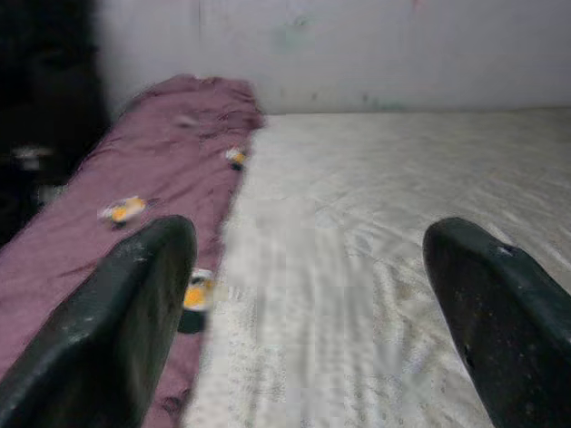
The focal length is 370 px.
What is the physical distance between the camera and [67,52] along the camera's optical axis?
1015 millimetres

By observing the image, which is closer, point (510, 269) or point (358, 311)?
point (510, 269)

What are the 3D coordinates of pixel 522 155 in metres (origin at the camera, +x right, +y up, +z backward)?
(0.665, 0.164, -1.021)

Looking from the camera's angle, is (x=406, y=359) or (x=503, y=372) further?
(x=406, y=359)

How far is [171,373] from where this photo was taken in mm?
464

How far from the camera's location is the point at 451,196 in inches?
33.27

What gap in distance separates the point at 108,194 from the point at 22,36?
18.31 inches

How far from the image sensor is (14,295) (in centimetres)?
60.3

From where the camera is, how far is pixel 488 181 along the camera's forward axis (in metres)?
0.900

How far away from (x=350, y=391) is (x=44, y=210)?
30.21 inches

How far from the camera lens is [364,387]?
0.463 meters

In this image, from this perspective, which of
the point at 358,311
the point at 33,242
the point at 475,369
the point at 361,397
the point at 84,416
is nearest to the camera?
the point at 84,416

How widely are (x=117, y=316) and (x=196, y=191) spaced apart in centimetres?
80.5

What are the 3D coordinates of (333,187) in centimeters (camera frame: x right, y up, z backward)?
(11.7, 6.5, -89.7)

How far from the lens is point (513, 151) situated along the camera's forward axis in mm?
1046

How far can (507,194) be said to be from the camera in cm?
84.8

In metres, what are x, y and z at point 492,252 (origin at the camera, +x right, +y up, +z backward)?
(0.042, -0.008, -0.075)

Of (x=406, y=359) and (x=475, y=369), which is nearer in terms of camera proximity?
(x=475, y=369)

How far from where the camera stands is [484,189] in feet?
2.855

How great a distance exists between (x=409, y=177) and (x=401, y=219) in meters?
0.202

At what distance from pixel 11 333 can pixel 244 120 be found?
0.851 meters

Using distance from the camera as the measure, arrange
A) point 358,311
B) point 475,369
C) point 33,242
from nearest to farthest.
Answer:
point 475,369 < point 358,311 < point 33,242

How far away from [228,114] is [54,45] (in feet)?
1.615
